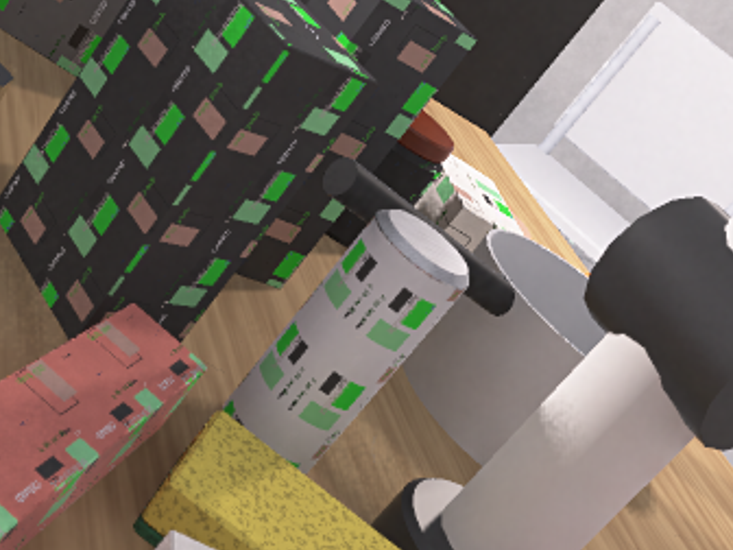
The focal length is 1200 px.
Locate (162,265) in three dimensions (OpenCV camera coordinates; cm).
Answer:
(-9.4, -0.4, 54.5)

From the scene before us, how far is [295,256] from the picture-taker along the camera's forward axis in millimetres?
738

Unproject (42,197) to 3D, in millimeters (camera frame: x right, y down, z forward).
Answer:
(-158, -38, 573)

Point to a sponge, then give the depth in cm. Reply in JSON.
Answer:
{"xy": [278, 522], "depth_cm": 48.8}

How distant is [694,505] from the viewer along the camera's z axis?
36.87 inches

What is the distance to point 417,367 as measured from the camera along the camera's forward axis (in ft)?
2.517

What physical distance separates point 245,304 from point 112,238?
6.79 inches

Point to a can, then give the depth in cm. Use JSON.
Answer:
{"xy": [350, 337], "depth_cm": 53.8}

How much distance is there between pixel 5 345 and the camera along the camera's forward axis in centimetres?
51.4

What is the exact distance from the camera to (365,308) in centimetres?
53.4

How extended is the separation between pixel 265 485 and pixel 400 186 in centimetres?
39.8

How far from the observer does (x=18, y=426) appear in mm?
409

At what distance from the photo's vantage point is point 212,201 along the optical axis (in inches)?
21.01

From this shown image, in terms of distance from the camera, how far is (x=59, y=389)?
1.448ft
